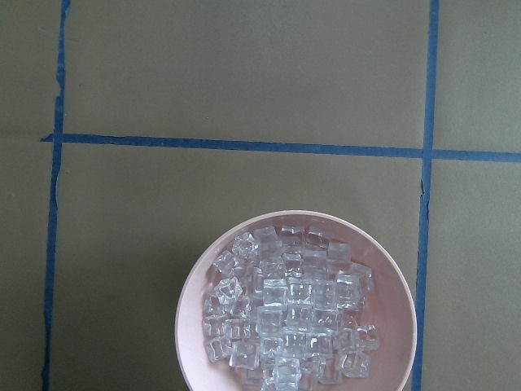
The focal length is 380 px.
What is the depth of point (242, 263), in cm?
35.7
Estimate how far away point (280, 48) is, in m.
0.410
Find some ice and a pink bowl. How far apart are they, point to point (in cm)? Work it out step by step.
Ice: at (245, 350), depth ≈ 35.6 cm
Pink bowl: at (389, 311), depth ≈ 34.4 cm
Offset in the image plane ≈ 13.8 cm
Depth offset = 35.6 − 34.4 = 1.2 cm
Total distance = √(offset in the image plane² + depth offset²) = √(13.8² + 1.2²) = 13.9 cm
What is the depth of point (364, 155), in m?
0.409
